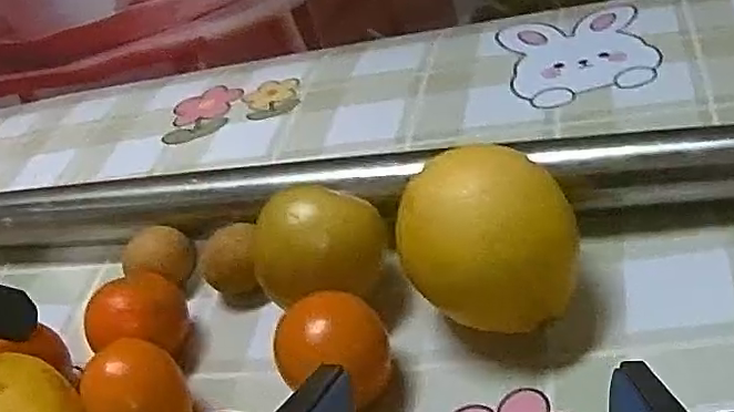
If this photo were turned upside down, which would then appear higher in it: the tangerine at x=325, y=330 or the yellow-green fruit at x=318, y=240?
[a] the yellow-green fruit
[b] the tangerine
Answer: [b] the tangerine
Suppose the photo is turned upside down. Does the yellow-green fruit at x=318, y=240 end up nearer the top than the tangerine at x=325, y=330?
[a] no
[b] yes
Answer: [a] no
